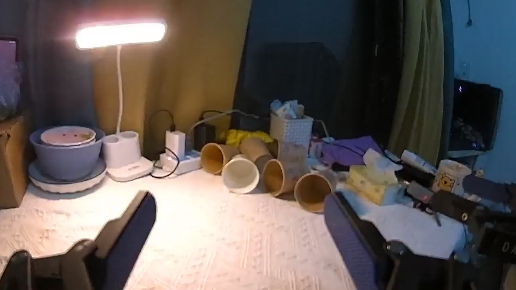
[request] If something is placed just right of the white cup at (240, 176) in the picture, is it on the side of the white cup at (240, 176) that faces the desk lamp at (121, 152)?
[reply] No
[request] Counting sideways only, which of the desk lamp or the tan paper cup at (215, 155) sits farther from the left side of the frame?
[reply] The tan paper cup
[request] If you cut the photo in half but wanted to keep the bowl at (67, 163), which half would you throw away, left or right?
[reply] Right
